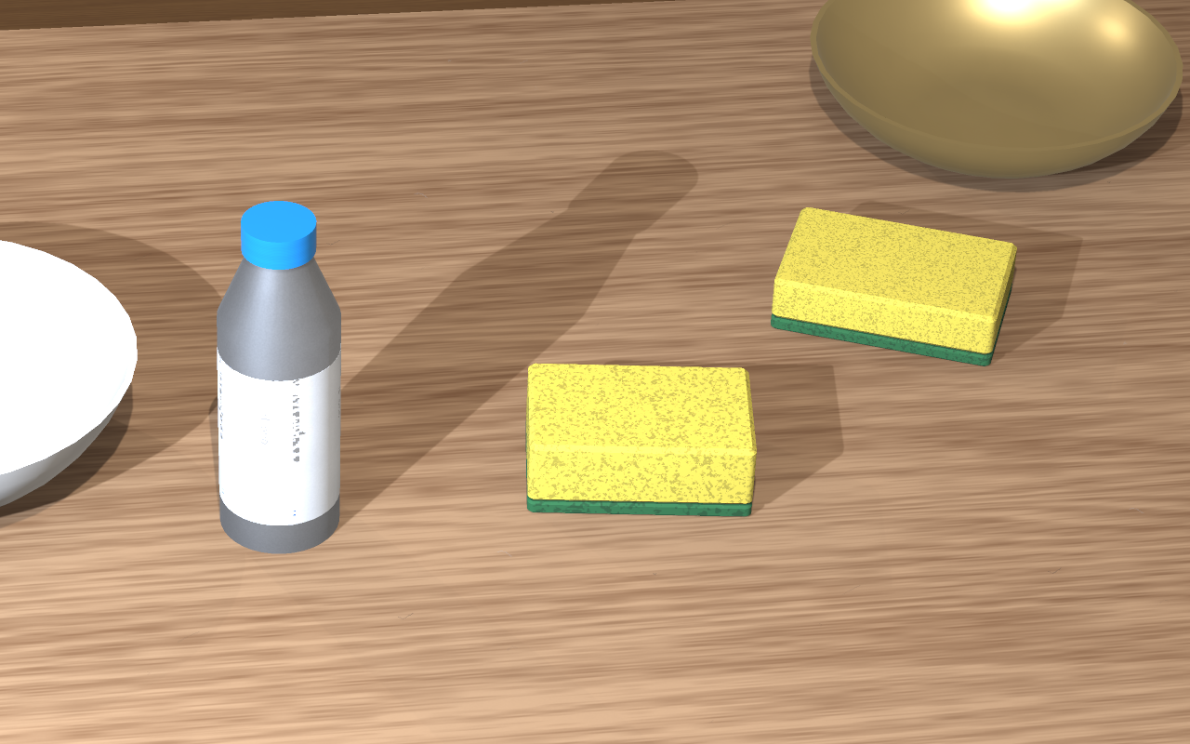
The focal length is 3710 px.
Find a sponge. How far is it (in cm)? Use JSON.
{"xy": [640, 440], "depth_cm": 155.8}
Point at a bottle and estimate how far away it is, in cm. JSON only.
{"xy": [279, 388], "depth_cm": 149.2}
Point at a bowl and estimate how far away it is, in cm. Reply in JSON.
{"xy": [998, 79], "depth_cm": 187.0}
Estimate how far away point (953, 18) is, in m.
1.886
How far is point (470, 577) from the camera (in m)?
1.535
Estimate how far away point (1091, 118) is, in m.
1.840
